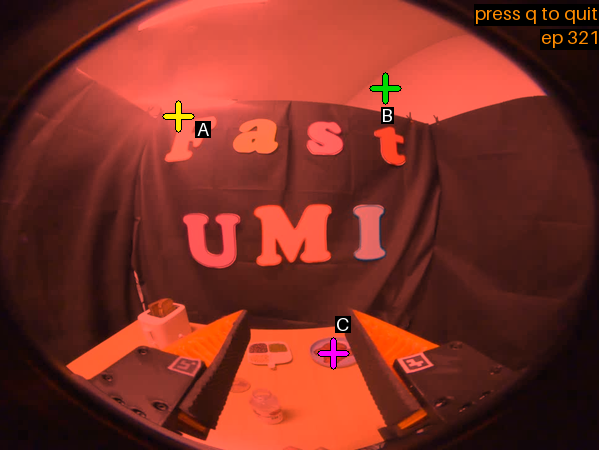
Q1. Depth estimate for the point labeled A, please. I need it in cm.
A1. roughly 95.9 cm

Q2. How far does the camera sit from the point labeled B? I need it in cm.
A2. roughly 134.2 cm

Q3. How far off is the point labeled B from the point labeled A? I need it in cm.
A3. roughly 173.5 cm

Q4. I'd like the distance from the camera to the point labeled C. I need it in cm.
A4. roughly 59.2 cm

